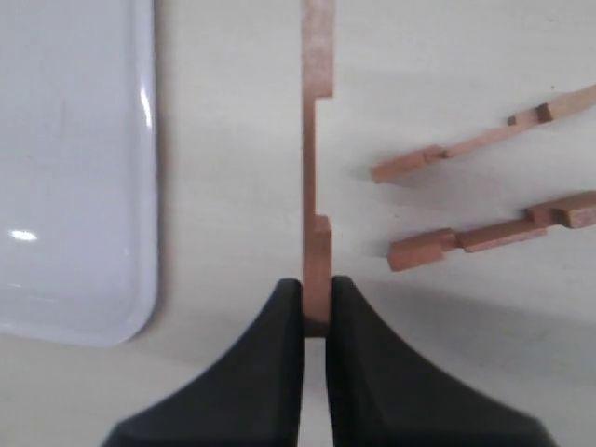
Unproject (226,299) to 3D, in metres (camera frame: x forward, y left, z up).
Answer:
(0.200, 0.030, -0.041)

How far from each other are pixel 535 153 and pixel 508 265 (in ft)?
0.137

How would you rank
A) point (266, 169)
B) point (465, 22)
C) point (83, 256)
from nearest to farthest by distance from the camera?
point (465, 22) < point (266, 169) < point (83, 256)

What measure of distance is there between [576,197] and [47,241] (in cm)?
22.1

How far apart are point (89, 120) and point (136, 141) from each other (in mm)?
26

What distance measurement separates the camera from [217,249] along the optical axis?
198mm

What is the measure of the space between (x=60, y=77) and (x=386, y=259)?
161 millimetres

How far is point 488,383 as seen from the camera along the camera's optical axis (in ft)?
0.579

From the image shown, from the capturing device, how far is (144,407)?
216mm

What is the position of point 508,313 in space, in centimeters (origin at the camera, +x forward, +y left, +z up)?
(17.2, -7.9, -4.0)

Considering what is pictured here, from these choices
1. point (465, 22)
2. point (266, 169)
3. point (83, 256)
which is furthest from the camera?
point (83, 256)

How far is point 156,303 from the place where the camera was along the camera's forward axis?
208mm

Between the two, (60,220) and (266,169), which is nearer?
(266,169)

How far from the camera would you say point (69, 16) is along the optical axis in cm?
20.1

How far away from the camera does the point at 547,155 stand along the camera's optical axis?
164 mm

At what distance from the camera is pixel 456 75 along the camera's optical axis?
168 mm

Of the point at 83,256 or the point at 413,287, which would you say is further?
the point at 83,256

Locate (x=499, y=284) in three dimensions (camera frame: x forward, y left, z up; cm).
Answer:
(17.2, -7.5, -3.0)

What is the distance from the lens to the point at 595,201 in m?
0.152

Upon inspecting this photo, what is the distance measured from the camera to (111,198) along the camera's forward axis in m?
0.206

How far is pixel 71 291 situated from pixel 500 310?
0.611 ft

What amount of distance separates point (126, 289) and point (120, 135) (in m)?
0.068

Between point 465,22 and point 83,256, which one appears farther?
point 83,256
